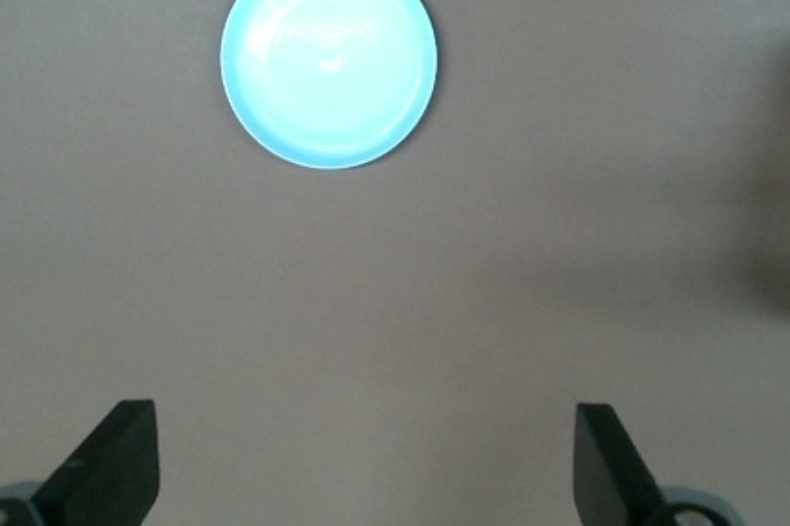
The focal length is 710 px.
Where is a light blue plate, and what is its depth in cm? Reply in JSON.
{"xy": [328, 44], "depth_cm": 60.6}
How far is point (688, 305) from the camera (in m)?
0.63
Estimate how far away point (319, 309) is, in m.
0.65
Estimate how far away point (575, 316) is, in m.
0.64
